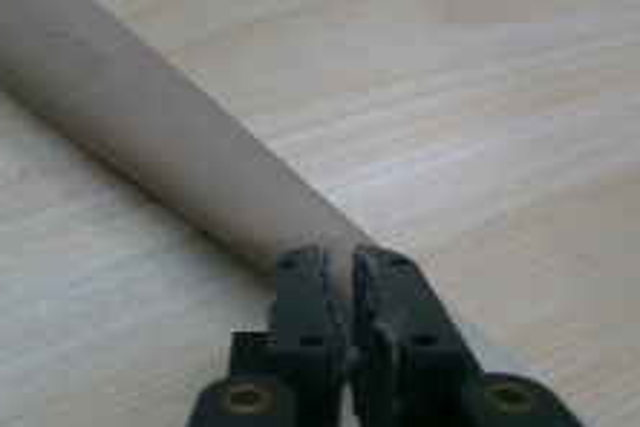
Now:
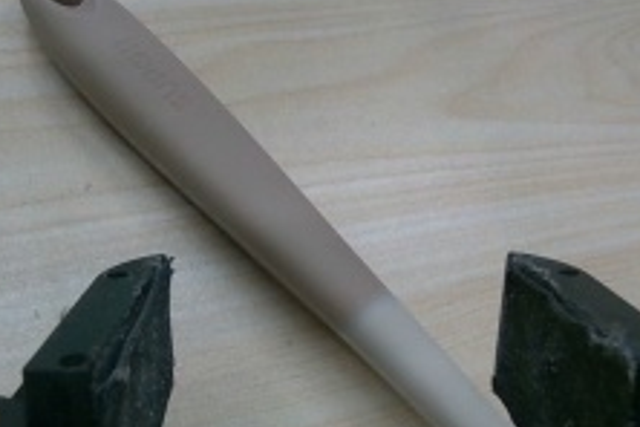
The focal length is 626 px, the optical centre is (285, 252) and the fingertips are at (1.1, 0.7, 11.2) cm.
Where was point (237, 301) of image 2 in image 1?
[213, 286]
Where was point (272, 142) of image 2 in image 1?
[238, 86]
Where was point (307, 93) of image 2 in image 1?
[274, 22]
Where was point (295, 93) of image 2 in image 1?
[260, 24]
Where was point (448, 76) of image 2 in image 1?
out of view
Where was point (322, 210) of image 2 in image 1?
[306, 161]
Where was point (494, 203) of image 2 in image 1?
[515, 120]
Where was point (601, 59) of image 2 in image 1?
out of view
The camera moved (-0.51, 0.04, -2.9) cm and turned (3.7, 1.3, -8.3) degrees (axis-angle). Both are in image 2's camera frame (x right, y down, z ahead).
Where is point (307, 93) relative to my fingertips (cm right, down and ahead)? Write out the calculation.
In image 1: (274, 22)
Lens distortion: small
Corrected for the turn = (274, 22) rotated by (-3.7, -1.3, 8.3) degrees = (290, 67)
Disparity in y = 67 - 93 = -26 px
Pixels from centre = 67 - 252 = -185 px
Depth = (focal length × move down - pixels from centre × move ahead) / disparity = (626 × 0.04 - (-185) × (-2.9)) / (-26) = (25.04 - 536.5) / (-26) = -511.46 / (-26) = 19.7 cm
Right of the camera = (x - centre x) × depth / focal length = (307 - 285) × 19.7 / 626 = 0.7 cm
Down from the camera = (y - centre y) × depth / focal length = (93 - 252) × 19.7 / 626 = -5.0 cm
Offset = (right, down, depth) - fingertips = (0.7, -5.0, 19.7) - (1.1, 0.7, 11.2) = (-0.4, -5.7, 8.5) cm
Between the fingers? no
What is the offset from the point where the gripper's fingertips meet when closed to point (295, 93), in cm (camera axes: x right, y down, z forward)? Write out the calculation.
In image 1: (260, 24)
Lens distortion: small
Corrected for the turn = (260, 24) rotated by (-3.7, -1.3, 8.3) degrees = (276, 66)
Disparity in y = 66 - 93 = -27 px
Pixels from centre = 66 - 252 = -186 px
Depth = (focal length × move down - pixels from centre × move ahead) / disparity = (626 × 0.04 - (-186) × (-2.9)) / (-27) = (25.04 - 539.4) / (-27) = -514.36 / (-27) = 19.1 cm
Right of the camera = (x - centre x) × depth / focal length = (295 - 285) × 19.1 / 626 = 0.3 cm
Down from the camera = (y - centre y) × depth / focal length = (93 - 252) × 19.1 / 626 = -4.9 cm
Offset = (right, down, depth) - fingertips = (0.3, -4.9, 19.1) - (1.1, 0.7, 11.2) = (-0.8, -5.6, 7.9) cm
Between the fingers? no
